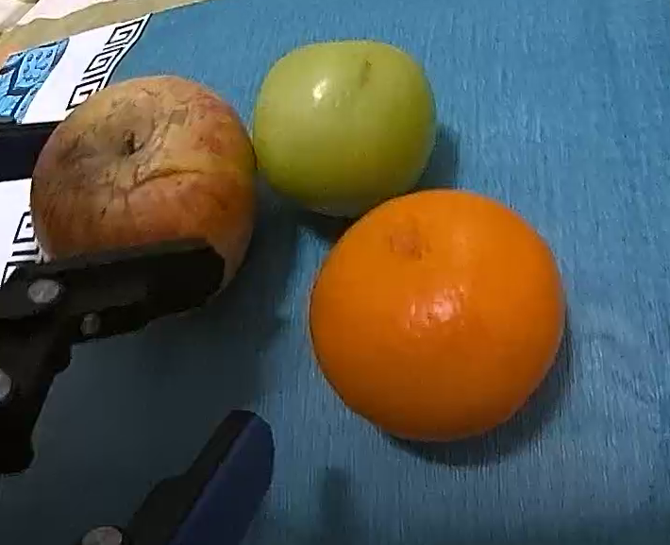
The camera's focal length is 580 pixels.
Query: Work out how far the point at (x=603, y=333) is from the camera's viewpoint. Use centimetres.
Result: ~13.9 centimetres
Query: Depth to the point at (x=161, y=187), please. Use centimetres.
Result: ~13.9 centimetres
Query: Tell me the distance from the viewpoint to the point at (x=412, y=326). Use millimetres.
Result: ~112 millimetres
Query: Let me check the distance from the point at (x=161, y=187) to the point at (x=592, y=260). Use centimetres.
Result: ~11.6 centimetres
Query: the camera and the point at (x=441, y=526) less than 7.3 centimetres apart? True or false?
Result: false
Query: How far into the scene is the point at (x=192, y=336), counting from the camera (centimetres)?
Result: ~18.3 centimetres
